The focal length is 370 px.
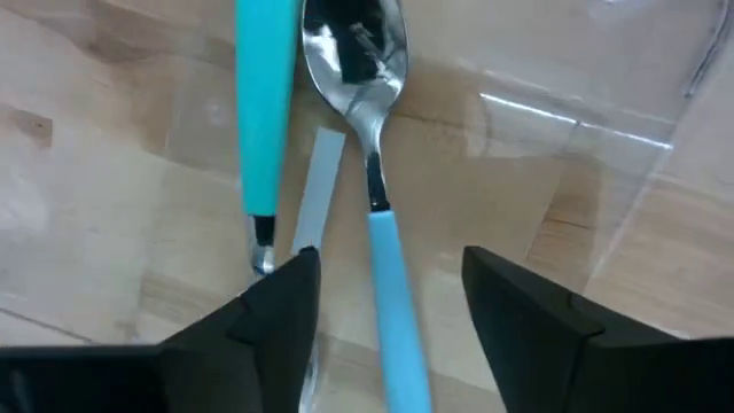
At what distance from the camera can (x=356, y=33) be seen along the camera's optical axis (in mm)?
103

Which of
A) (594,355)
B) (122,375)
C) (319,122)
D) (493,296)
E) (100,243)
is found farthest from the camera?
(100,243)

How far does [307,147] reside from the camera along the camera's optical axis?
122 millimetres

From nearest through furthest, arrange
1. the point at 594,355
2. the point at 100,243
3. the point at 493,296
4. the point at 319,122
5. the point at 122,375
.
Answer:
1. the point at 122,375
2. the point at 594,355
3. the point at 493,296
4. the point at 319,122
5. the point at 100,243

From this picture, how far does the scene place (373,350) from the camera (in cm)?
13.7

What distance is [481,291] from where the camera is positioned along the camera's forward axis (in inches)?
4.08

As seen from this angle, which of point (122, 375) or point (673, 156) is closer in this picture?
point (122, 375)

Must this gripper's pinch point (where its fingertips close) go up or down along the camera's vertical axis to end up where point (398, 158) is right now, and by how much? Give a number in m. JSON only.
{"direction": "up", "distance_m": 0.033}

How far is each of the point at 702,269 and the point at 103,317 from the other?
0.705 feet

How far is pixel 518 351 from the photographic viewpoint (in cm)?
8.5

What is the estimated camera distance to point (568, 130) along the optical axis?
11.1 centimetres

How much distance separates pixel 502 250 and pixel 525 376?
4.8cm

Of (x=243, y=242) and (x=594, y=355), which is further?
(x=243, y=242)

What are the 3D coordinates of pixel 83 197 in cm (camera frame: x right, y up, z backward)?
(-10.5, 0.3, -13.8)

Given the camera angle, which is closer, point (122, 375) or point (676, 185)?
point (122, 375)

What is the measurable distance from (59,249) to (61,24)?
8.3 centimetres

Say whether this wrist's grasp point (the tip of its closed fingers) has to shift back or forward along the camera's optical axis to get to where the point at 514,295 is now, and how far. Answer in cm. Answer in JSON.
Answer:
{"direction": "back", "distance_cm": 2.6}

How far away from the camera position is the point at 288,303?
0.075m

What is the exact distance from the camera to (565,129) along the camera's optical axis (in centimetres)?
11.1

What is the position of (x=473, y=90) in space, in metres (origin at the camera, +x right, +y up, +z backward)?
(0.032, 0.034, -0.112)

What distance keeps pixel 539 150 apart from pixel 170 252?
133 millimetres

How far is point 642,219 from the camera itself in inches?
4.49

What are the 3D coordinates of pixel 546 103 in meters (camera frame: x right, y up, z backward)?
(0.054, 0.030, -0.110)

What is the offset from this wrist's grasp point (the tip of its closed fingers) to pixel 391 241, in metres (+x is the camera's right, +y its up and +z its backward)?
(-0.002, 0.007, -0.011)

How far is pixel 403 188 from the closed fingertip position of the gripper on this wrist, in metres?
0.027

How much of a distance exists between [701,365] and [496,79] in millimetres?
87
